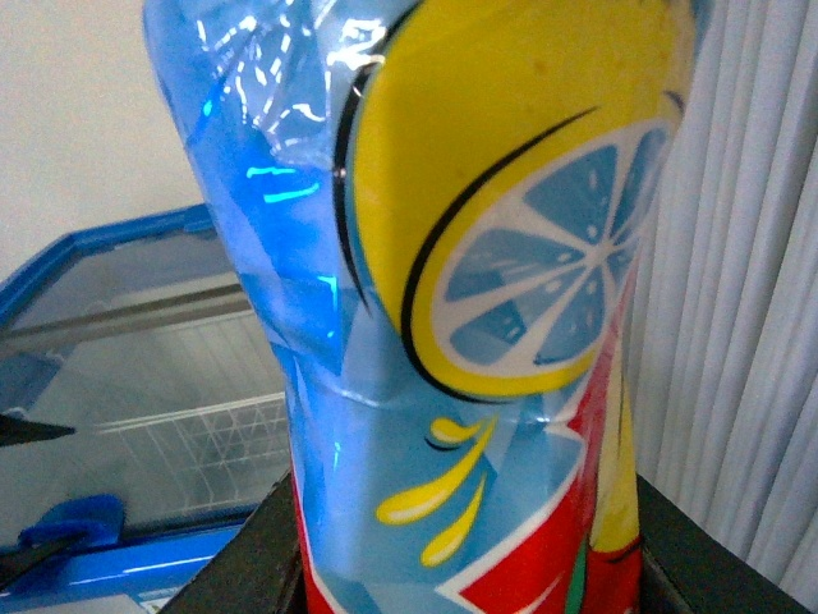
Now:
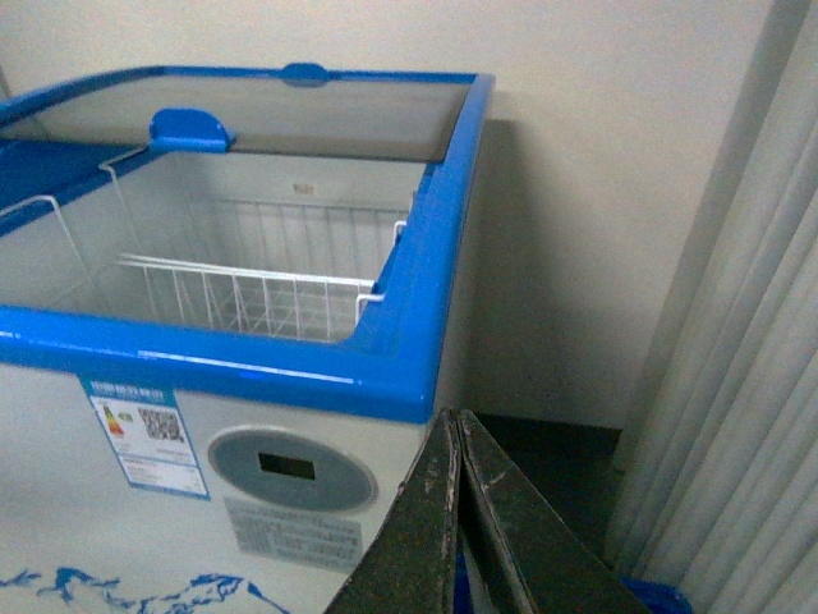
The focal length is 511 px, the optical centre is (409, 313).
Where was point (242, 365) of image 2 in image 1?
hidden
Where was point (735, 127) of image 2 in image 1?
hidden
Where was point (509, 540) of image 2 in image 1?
on the gripper
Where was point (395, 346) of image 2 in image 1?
hidden
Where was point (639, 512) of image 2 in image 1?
hidden
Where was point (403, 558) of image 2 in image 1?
on the gripper
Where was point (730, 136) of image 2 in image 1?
hidden
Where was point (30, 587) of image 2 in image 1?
out of view
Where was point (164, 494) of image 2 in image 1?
out of view
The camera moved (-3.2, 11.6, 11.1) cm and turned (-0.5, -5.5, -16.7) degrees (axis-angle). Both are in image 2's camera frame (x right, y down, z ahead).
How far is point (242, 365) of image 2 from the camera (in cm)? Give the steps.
Same point in image 1: hidden, so can't triangulate
Depth by eye ≈ 30.1 cm
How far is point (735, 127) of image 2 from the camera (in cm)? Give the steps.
Same point in image 1: hidden, so can't triangulate
Depth by eye ≈ 68.7 cm
